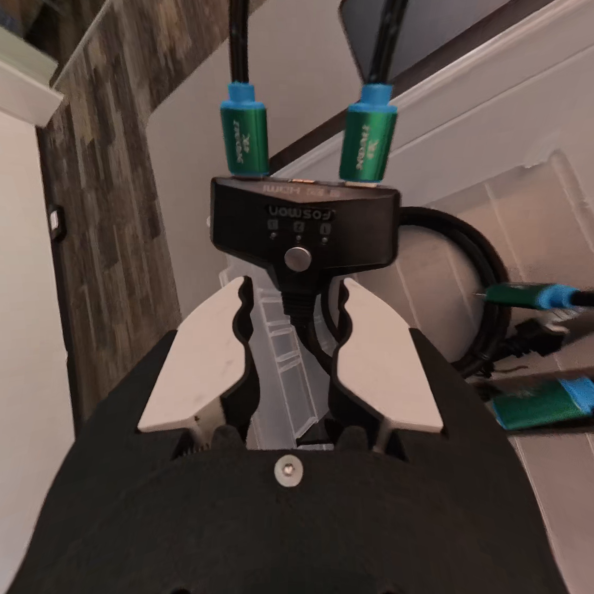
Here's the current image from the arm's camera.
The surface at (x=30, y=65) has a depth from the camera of 2.024 metres.
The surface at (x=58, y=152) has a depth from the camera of 2.095 metres.
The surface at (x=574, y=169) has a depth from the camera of 0.152 metres.
